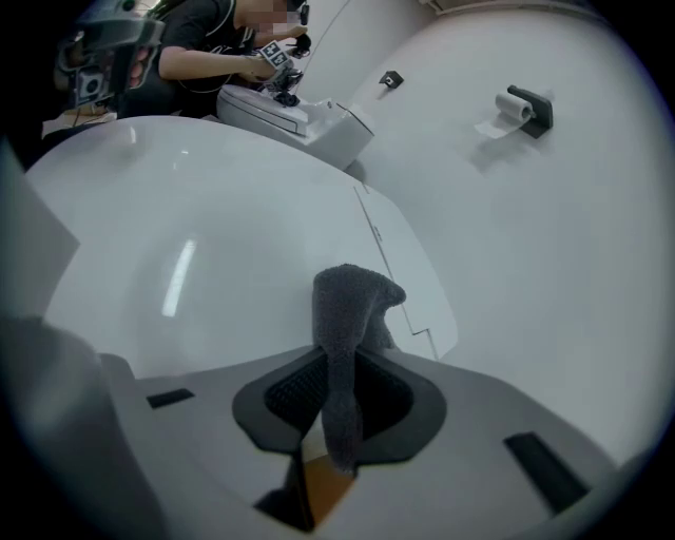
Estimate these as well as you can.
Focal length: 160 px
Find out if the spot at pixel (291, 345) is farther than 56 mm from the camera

Yes.

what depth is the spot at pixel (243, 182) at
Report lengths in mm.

Around 155 mm.

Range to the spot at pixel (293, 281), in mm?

Around 140 mm.

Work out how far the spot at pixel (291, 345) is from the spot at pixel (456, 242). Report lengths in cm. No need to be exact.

Around 49 cm.

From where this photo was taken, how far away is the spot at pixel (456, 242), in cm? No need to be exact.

Around 40 cm.

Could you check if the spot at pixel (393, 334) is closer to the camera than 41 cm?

Yes.

